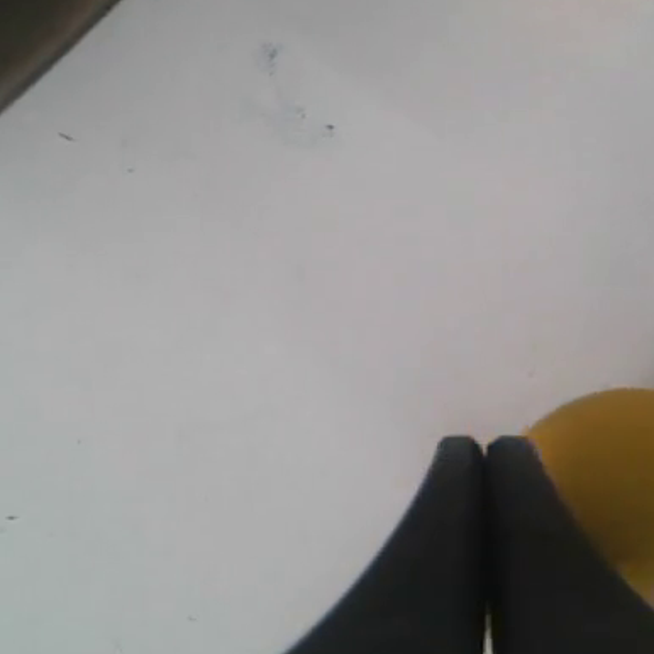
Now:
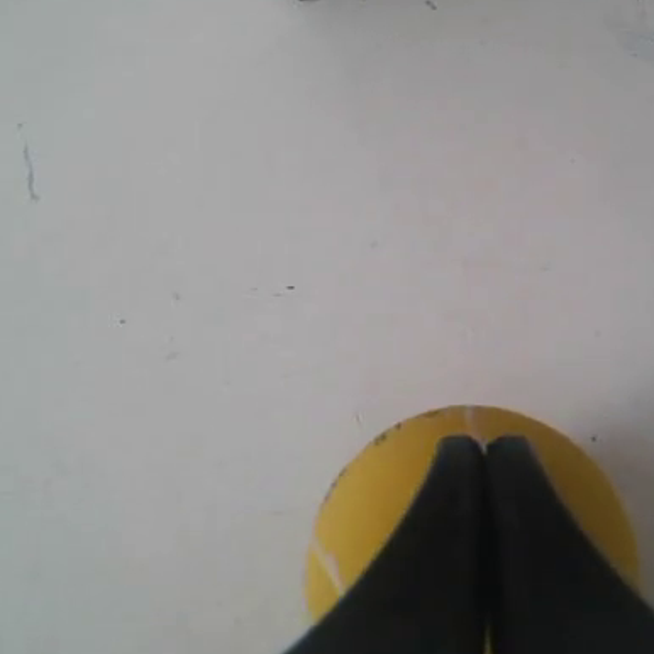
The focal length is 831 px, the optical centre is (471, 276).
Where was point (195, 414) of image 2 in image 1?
out of view
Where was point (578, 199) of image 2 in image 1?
[266, 322]
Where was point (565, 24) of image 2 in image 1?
[206, 121]
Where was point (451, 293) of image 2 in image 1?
[167, 470]
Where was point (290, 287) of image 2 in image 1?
[5, 515]
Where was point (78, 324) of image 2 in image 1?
out of view
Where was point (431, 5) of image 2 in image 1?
[66, 136]
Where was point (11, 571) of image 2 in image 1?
out of view
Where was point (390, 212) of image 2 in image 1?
[85, 395]
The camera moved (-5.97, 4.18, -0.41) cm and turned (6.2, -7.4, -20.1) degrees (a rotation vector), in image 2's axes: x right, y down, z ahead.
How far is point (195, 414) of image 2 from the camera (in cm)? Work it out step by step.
Same point in image 1: out of view, so can't triangulate
Depth: about 21.4 cm
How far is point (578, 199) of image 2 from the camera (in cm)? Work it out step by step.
Same point in image 1: (266, 322)
Lens distortion: small
Corrected for the turn = (266, 322) rotated by (-6.2, 7.4, 20.1) degrees = (355, 355)
Shift in x = 355 - 578 = -223 px
Pixels from centre = 355 - 471 = -116 px
Depth = (focal length * move right - pixels from centre * move ahead) / shift = (831 * (-5.97) - (-116) * (-0.41)) / (-223) = (-4961.07 - 47.56) / (-223) = -5008.63 / (-223) = 22.5 cm
